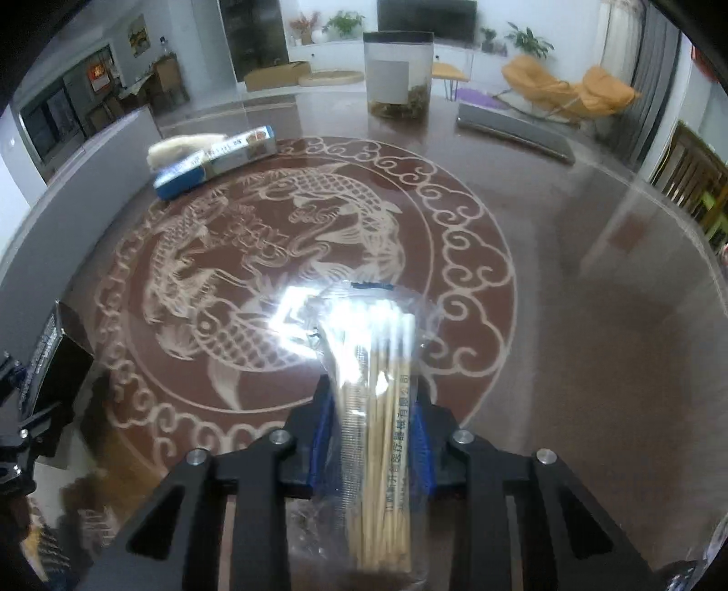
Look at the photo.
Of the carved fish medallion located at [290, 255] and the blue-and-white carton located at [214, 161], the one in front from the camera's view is the carved fish medallion.
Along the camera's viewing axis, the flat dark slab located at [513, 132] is 269 millimetres out.
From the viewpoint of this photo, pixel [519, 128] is 278 millimetres away.
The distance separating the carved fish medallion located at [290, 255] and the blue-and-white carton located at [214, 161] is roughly 160 millimetres.
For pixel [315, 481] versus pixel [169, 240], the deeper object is pixel [169, 240].
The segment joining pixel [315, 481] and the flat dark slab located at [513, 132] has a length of 399 millimetres.
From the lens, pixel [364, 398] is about 101 millimetres away.
